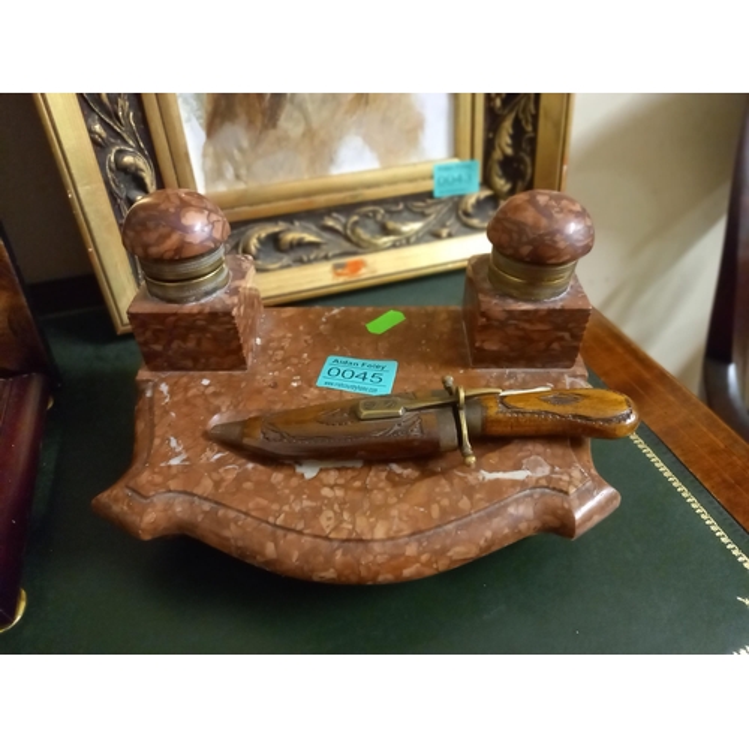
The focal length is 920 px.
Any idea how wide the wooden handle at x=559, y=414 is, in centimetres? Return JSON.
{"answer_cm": 2.4}

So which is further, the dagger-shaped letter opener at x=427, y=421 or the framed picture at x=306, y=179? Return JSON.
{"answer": "framed picture"}

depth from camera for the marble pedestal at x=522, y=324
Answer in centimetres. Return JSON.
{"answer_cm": 51.5}

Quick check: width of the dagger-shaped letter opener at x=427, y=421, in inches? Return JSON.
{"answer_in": 1.3}

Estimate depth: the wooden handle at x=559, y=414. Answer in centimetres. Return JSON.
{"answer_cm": 47.9}

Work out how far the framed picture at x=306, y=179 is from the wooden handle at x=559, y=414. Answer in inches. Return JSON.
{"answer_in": 11.3}

